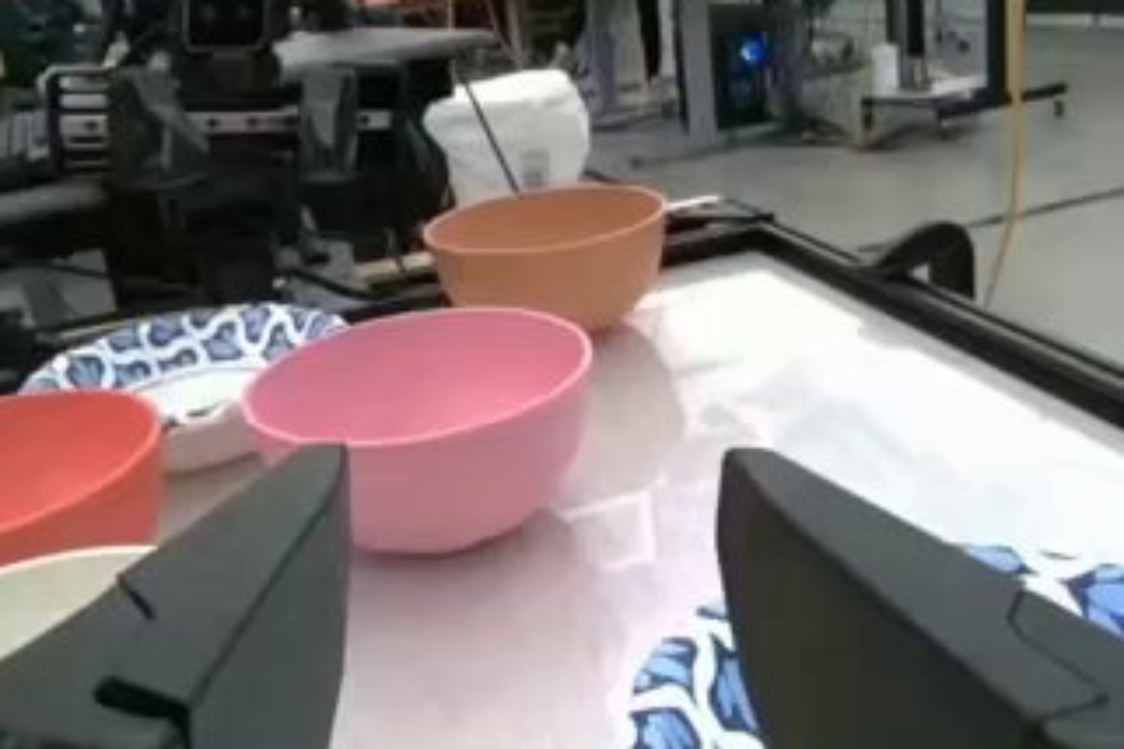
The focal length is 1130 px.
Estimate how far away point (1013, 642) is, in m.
0.07
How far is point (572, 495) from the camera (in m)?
0.45
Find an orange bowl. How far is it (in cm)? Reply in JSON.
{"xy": [498, 257], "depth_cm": 55.6}
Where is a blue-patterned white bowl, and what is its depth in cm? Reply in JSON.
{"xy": [187, 355], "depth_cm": 57.1}
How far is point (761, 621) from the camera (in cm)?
9.1
